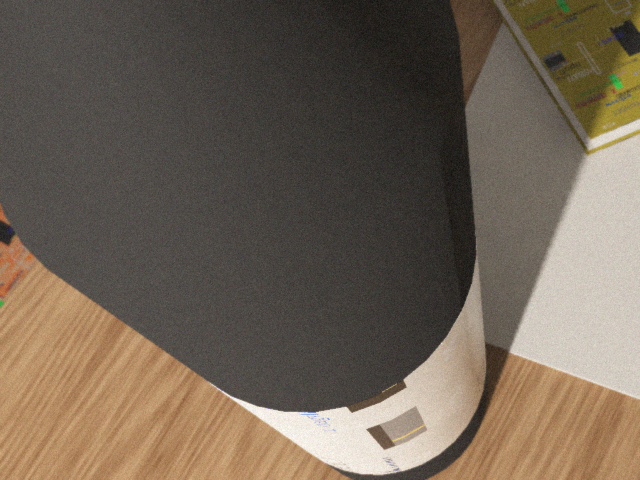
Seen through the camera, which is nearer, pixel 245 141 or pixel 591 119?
pixel 245 141

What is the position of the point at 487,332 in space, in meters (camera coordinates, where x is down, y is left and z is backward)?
(0.042, -0.075, -0.343)

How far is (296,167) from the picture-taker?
10.7cm

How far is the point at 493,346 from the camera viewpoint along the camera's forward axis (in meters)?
0.343

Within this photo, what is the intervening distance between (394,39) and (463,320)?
0.101 metres

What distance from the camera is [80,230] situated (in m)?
0.115

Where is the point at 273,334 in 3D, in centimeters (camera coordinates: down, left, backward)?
(1.6, 0.8, -13.3)

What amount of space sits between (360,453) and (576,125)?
0.685 ft

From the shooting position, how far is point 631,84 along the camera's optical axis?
361 millimetres

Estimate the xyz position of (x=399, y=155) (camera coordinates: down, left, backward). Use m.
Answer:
(-0.013, -0.012, -0.116)

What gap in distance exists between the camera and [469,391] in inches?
10.13

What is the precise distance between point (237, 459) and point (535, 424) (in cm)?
13.3

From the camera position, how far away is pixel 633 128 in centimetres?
36.4

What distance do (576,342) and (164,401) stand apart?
0.632ft

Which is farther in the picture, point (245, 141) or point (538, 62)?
point (538, 62)

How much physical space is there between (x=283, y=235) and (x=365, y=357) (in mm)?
56

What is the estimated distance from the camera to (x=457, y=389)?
23.5cm

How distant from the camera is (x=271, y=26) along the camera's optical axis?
98mm

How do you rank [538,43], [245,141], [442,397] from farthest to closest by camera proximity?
[538,43] → [442,397] → [245,141]

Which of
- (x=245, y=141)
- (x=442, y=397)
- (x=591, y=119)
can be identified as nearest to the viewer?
(x=245, y=141)

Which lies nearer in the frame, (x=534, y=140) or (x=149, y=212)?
(x=149, y=212)

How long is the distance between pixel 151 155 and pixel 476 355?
6.52 inches

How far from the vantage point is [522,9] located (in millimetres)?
392
